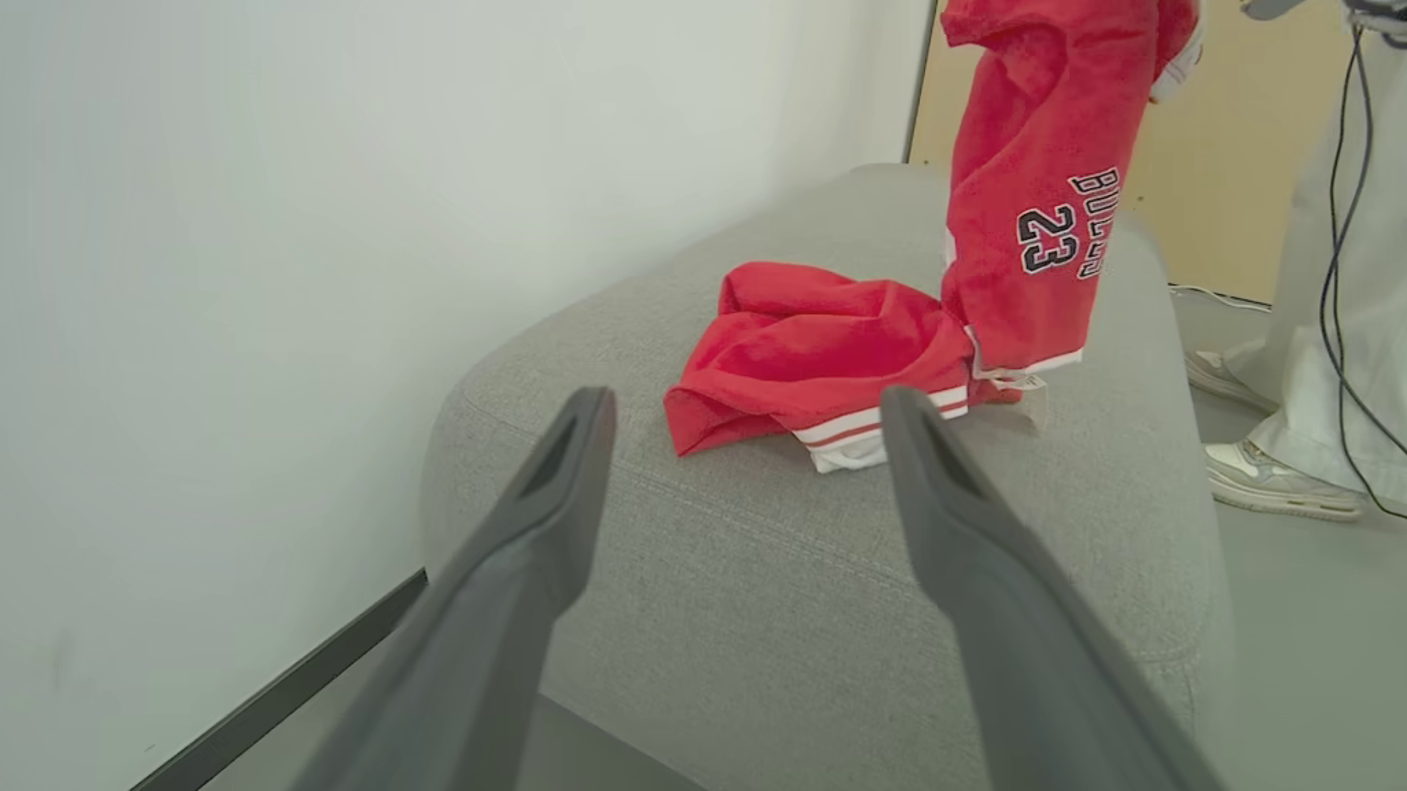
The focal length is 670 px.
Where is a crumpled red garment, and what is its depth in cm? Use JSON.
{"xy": [817, 350], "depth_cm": 39.5}
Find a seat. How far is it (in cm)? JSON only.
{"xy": [735, 580], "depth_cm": 38.0}
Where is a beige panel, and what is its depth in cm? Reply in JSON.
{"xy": [1236, 139], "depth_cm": 139.1}
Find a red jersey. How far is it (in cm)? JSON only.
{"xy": [1050, 113], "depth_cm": 30.8}
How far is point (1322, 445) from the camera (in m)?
0.875
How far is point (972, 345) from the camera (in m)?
0.366
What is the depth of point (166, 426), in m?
0.423
